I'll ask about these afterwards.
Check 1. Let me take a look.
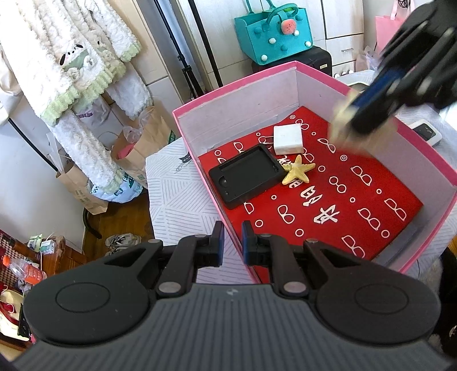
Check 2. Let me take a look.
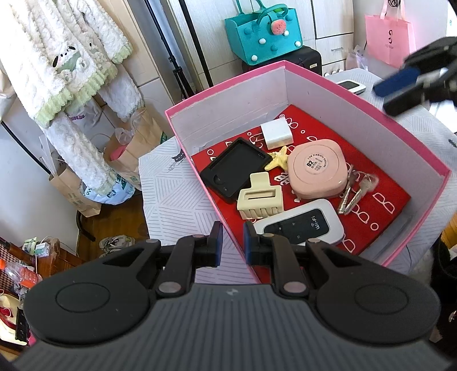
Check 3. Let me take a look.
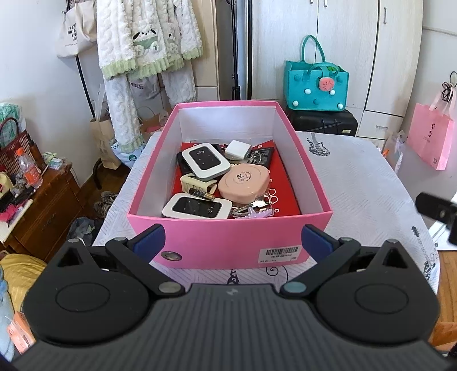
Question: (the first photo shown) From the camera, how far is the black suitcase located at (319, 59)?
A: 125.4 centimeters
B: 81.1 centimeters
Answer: B

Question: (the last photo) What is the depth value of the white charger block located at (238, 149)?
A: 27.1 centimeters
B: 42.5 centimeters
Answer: B

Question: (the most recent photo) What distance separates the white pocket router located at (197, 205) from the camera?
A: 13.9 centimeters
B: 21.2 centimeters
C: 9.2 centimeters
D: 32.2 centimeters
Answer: D

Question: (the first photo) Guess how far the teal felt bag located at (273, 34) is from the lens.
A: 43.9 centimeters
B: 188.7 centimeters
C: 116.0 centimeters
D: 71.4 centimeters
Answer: D

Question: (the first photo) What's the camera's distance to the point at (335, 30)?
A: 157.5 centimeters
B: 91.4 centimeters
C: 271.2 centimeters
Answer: B

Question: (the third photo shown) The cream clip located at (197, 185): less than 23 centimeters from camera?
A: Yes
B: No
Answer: B

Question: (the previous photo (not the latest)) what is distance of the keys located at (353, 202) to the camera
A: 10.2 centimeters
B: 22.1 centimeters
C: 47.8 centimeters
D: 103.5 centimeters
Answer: B

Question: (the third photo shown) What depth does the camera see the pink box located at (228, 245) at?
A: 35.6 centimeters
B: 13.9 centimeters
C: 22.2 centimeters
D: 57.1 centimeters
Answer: C

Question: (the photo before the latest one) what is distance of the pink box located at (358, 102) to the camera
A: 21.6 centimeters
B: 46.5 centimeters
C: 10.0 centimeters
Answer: A

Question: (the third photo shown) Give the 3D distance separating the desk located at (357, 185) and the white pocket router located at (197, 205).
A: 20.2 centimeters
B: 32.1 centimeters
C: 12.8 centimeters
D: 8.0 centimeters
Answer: B

